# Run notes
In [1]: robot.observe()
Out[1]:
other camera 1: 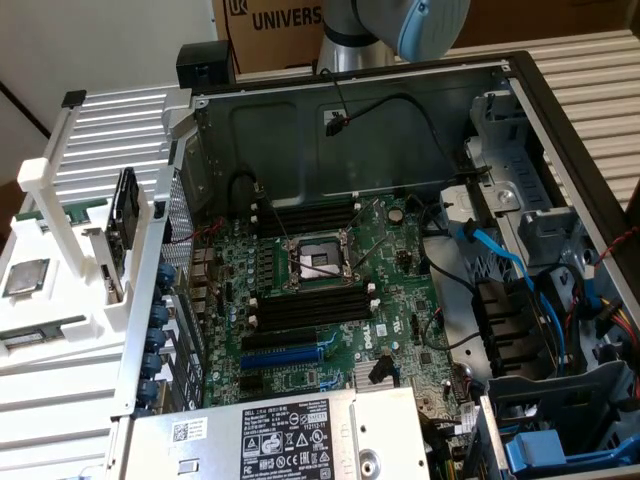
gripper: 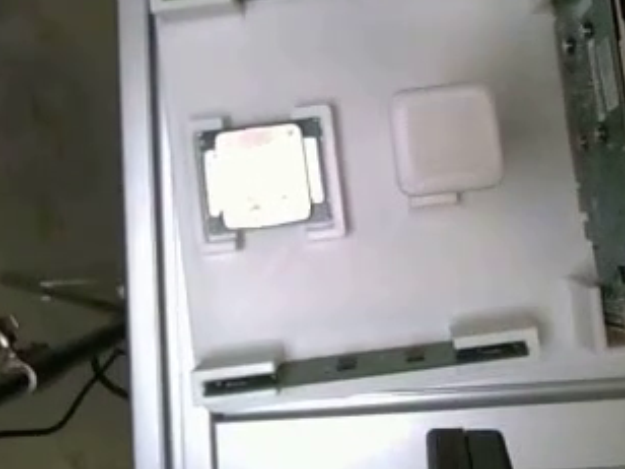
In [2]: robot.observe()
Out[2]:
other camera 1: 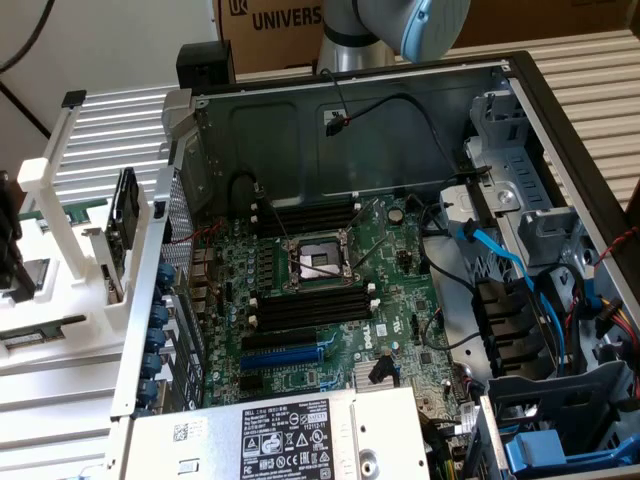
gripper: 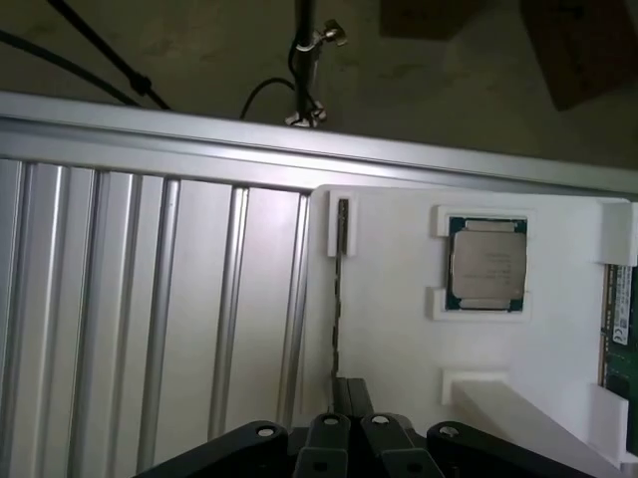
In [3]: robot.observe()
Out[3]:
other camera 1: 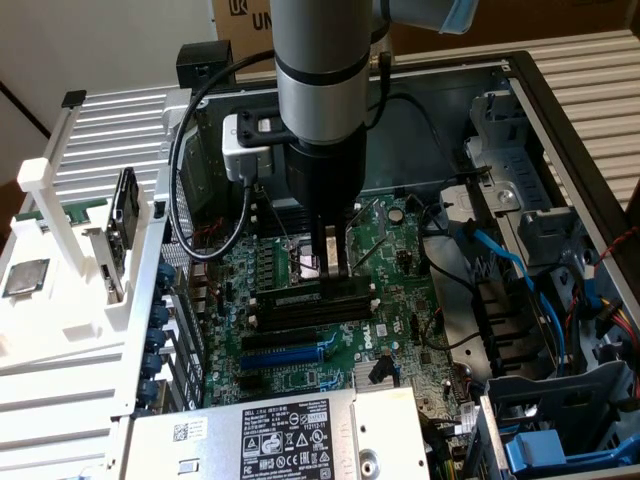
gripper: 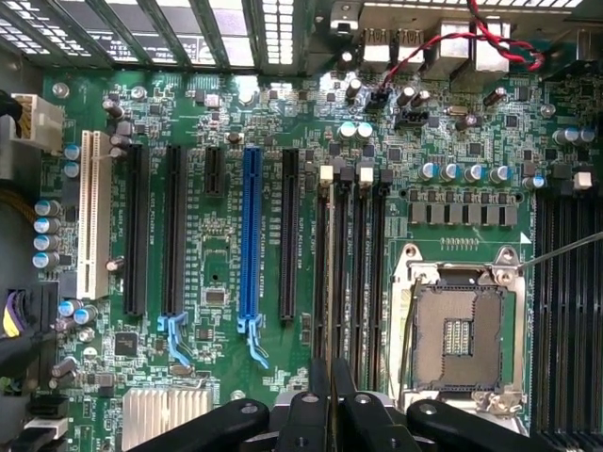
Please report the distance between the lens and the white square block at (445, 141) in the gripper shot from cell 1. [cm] ~20.9 centimetres
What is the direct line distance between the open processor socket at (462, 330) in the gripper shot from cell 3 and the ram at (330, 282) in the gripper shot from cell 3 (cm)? ~8.0 centimetres
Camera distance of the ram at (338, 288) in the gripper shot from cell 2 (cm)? ~20.1 centimetres
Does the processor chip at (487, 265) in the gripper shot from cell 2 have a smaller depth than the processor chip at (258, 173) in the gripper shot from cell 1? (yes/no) yes
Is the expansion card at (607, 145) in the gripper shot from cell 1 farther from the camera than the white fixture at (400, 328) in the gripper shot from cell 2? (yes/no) yes
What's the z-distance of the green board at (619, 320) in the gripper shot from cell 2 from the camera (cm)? ~22.4 centimetres
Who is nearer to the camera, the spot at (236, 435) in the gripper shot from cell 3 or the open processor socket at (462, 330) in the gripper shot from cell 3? the spot at (236, 435) in the gripper shot from cell 3
